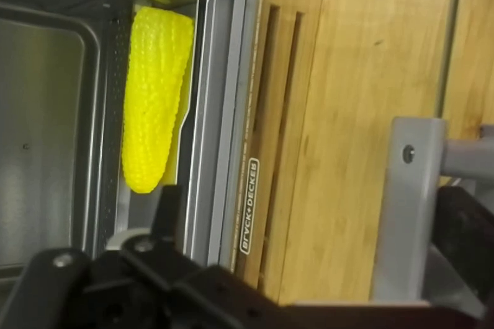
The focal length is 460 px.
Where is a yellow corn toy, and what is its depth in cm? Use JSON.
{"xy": [161, 36], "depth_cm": 35.4}
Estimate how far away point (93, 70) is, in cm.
52.4
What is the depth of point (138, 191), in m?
0.41
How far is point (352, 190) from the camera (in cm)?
30.4
